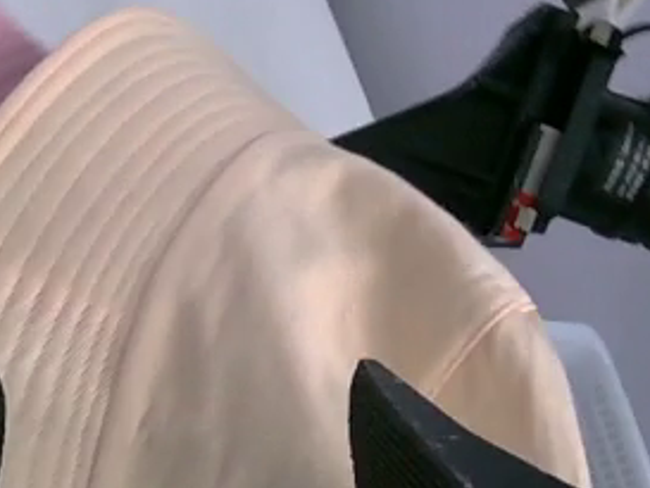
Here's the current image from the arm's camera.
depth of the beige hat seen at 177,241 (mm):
232
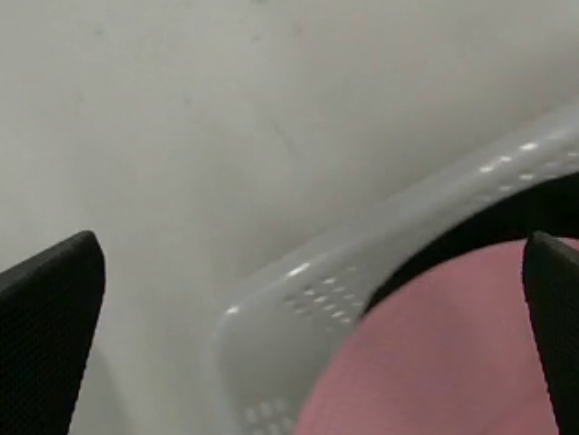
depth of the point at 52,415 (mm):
131
